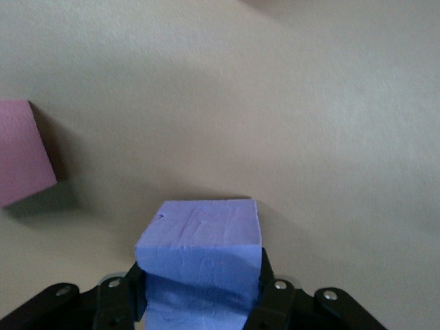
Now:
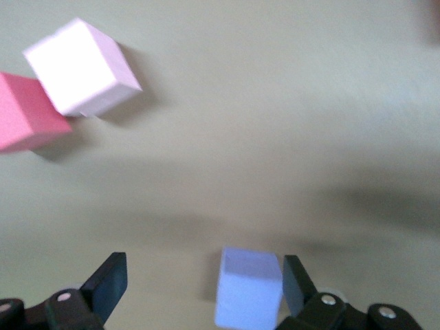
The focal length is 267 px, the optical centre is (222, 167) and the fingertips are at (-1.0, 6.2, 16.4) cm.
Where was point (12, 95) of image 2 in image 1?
out of view
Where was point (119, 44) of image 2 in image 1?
[30, 103]
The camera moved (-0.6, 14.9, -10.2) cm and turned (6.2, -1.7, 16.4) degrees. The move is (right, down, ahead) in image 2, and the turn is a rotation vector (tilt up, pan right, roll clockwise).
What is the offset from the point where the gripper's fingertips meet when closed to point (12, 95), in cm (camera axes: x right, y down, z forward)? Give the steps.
In image 1: out of view, so can't triangulate
Depth ≈ 24.0 cm
Right of the camera = (x − centre x) × depth / focal length = (12 − 222) × 24.0 / 267 = -18.9 cm
Down from the camera = (y − centre y) × depth / focal length = (95 − 167) × 24.0 / 267 = -6.5 cm
From the fingertips = (right, down, depth) − fingertips = (-18.9, -6.5, 24.0) − (-1.0, 6.2, 16.4) = (-17.9, -12.7, 7.6) cm
If I closed now, would that point be between the fingertips? no
